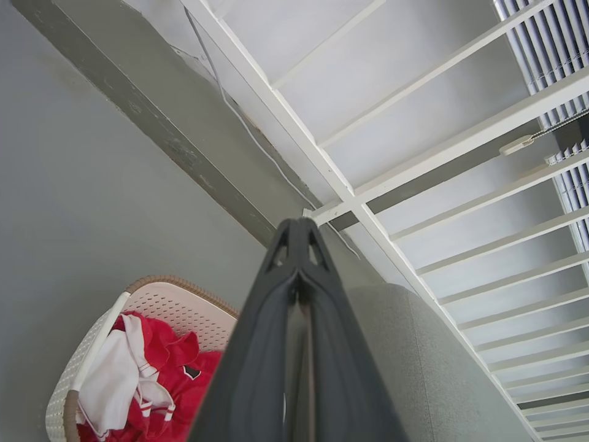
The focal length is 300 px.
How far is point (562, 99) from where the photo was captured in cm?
64.7

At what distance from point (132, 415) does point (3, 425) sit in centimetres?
13.9

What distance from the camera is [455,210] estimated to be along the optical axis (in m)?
0.879

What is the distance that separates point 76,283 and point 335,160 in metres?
0.850

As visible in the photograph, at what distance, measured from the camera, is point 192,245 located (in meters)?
0.651

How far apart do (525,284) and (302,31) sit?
3.687 feet

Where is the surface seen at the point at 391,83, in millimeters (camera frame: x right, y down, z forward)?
(289, -411, 890)

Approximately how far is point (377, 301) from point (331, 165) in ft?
1.204

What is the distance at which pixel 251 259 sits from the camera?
0.786m

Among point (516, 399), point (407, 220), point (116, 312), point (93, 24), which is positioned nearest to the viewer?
point (116, 312)

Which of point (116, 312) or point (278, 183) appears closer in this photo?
point (116, 312)

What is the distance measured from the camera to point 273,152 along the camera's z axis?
996 millimetres

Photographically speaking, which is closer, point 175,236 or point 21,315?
point 21,315

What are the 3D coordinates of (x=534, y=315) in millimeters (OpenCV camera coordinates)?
(906, 358, 1138)

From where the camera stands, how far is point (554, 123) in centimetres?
76.6

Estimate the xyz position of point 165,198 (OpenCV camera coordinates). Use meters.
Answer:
(-0.279, -0.049, 0.641)

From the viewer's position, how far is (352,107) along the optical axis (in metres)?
0.948

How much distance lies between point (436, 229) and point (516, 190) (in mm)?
315

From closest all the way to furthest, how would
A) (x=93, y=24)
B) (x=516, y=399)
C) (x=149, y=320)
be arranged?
(x=149, y=320)
(x=93, y=24)
(x=516, y=399)

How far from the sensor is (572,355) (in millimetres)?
1167

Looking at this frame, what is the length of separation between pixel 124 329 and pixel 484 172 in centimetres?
106.8

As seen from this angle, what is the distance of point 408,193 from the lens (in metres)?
1.054

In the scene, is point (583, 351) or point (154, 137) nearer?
point (154, 137)
